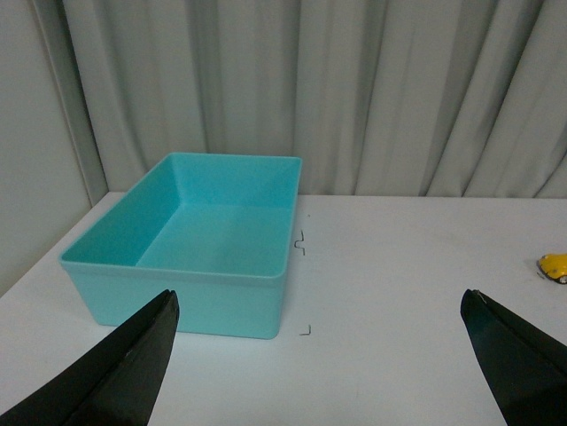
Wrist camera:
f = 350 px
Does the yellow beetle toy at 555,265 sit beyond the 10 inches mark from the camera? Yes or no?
Yes

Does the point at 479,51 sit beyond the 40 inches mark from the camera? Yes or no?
No

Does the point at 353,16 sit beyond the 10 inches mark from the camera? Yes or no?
Yes

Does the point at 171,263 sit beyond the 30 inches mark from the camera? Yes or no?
No

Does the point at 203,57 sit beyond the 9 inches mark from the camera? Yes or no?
Yes

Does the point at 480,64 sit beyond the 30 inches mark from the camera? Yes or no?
No

